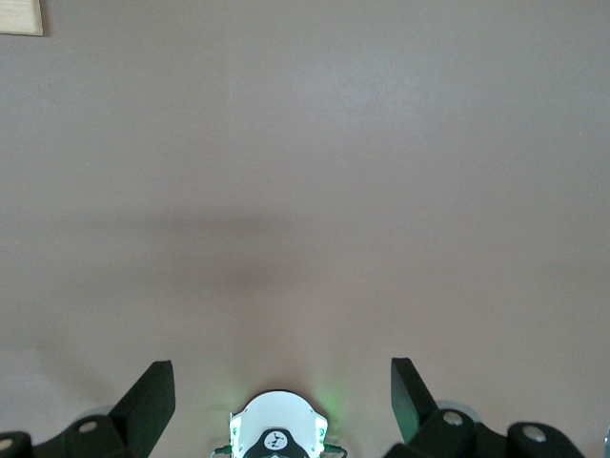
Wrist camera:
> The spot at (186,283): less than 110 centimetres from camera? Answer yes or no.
yes
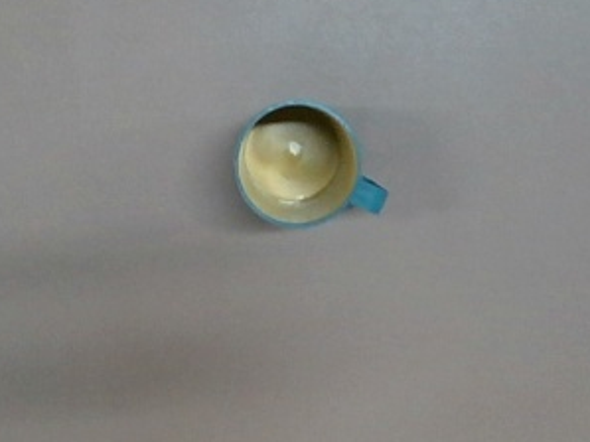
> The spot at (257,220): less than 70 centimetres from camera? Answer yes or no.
yes
